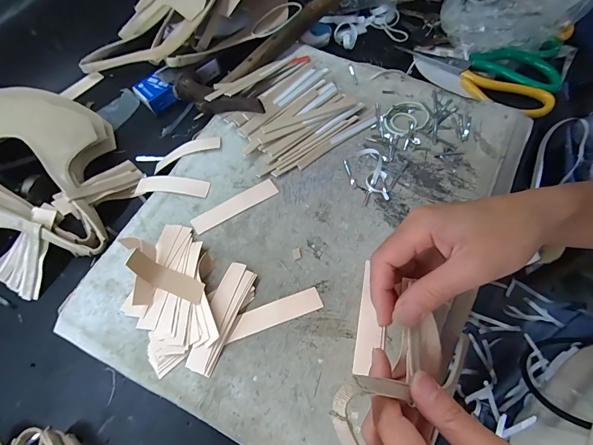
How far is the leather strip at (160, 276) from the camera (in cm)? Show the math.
Opposite edges: (127, 259), (201, 297)
Physical size ≈ 7.1 cm
Apparent size = √((201 − 127)² + (297 − 259)²) = 83 px
Focal length ≈ 350 px
Depth = focal length × physical size / apparent size = 350 × 7.1 / 83 = 29.9 cm
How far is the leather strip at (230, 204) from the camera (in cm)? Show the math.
Opposite edges: (193, 228), (274, 185)
Physical size ≈ 9.0 cm
Apparent size = √((274 − 193)² + (228 − 185)²) = 92 px
Depth = focal length × physical size / apparent size = 350 × 9.0 / 92 = 34.2 cm
